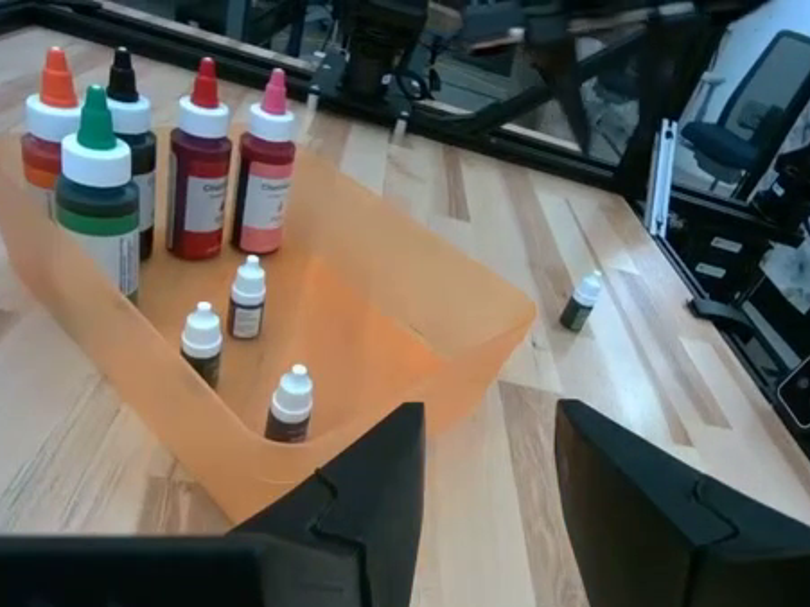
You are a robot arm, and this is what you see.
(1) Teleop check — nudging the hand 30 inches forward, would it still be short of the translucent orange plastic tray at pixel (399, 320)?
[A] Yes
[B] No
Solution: B
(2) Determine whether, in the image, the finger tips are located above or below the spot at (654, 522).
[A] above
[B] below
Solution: A
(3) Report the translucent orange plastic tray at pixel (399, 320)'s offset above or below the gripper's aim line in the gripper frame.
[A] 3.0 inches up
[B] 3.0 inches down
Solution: B
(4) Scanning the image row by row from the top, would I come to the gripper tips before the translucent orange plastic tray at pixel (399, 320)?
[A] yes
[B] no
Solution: B
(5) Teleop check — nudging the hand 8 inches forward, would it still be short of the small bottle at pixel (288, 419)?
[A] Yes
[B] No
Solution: B
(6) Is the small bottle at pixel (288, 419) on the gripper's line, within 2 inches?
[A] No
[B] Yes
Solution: A
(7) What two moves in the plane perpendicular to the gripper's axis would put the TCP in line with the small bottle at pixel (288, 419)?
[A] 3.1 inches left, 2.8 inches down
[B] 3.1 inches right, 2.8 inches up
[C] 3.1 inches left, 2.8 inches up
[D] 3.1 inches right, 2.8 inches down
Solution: A
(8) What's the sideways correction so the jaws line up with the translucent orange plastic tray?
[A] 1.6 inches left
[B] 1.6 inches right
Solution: A
